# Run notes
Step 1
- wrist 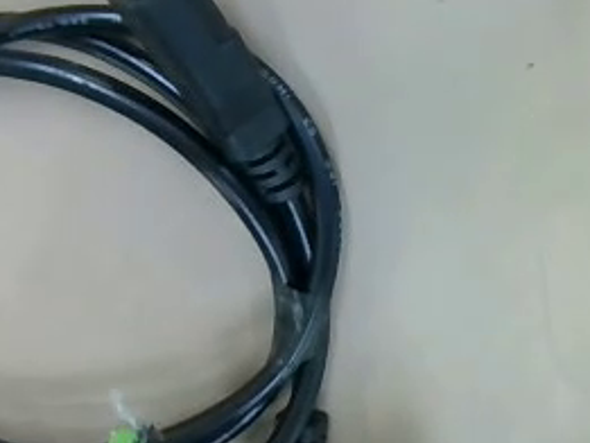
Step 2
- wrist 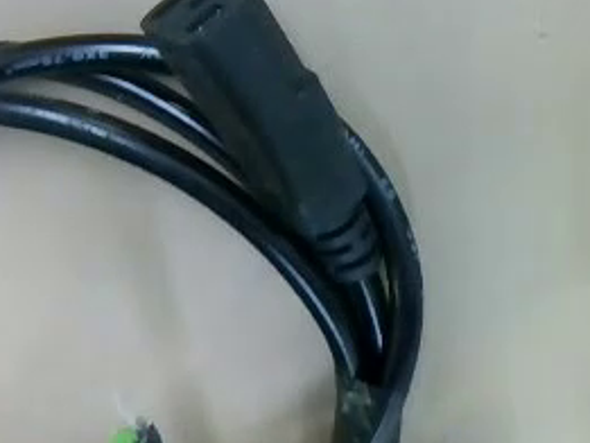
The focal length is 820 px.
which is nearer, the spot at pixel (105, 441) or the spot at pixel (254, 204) spot at pixel (254, 204)
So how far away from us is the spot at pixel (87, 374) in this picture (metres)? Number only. 0.18
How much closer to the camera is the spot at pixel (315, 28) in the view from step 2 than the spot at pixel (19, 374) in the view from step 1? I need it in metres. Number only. 0.08
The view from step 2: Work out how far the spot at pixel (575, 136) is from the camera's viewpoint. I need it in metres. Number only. 0.15
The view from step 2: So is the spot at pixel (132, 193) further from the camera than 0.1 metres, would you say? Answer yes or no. yes
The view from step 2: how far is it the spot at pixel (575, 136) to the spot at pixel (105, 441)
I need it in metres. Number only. 0.13
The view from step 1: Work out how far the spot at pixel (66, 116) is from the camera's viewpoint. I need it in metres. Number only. 0.20
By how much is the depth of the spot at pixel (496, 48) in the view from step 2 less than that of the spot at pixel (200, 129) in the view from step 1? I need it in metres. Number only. 0.03
